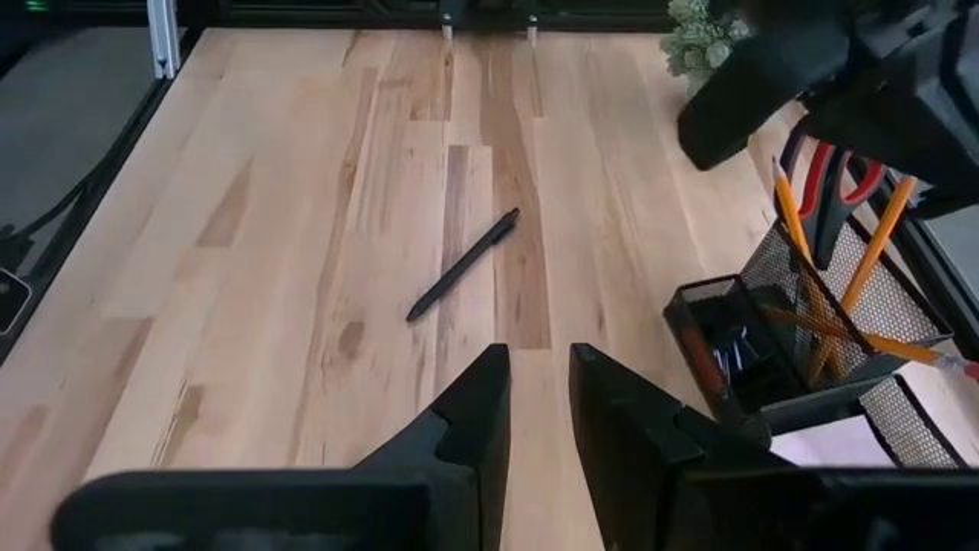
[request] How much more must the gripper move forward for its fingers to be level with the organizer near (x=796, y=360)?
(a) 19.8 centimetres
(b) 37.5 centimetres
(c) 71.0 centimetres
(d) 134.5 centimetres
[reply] a
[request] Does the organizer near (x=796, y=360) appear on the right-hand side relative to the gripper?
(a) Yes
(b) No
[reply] a
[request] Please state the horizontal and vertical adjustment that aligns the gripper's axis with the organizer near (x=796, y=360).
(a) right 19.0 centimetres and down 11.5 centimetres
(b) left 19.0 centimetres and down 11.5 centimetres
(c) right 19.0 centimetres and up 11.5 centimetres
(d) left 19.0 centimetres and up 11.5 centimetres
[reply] a
